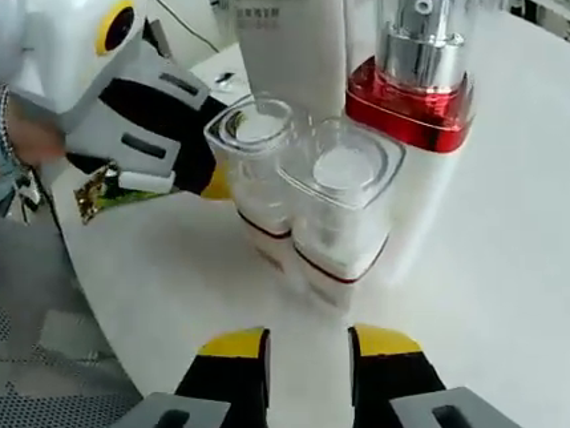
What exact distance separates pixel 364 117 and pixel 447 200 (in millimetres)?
156

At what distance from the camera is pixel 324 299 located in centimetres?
12.0

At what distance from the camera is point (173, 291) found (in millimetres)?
187

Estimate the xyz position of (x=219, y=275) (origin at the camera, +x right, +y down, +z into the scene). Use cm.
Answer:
(-4.6, 4.3, 18.8)

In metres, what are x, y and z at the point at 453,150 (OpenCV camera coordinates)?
(0.046, -0.017, 0.066)

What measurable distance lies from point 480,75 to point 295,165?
38.3 centimetres

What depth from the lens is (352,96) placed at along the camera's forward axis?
2.87 inches

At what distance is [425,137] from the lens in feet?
0.211

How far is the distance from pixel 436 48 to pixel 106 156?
0.479ft

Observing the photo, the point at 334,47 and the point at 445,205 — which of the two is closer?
the point at 334,47

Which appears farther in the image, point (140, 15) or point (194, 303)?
point (194, 303)

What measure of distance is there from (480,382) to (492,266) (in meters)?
0.081

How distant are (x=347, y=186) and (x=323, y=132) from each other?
2.2 centimetres

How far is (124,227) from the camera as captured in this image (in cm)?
22.9

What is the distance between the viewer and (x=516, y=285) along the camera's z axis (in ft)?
0.464

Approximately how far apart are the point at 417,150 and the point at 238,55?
41.5cm

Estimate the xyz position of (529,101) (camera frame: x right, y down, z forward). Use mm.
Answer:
(320, -149, 243)

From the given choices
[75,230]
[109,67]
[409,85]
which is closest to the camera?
[409,85]

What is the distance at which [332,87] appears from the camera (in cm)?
9.5

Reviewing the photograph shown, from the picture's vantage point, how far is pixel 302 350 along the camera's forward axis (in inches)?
5.99

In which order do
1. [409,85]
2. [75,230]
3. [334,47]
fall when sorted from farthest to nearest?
[75,230] → [334,47] → [409,85]

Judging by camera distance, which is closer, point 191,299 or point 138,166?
point 138,166

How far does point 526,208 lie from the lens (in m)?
0.170
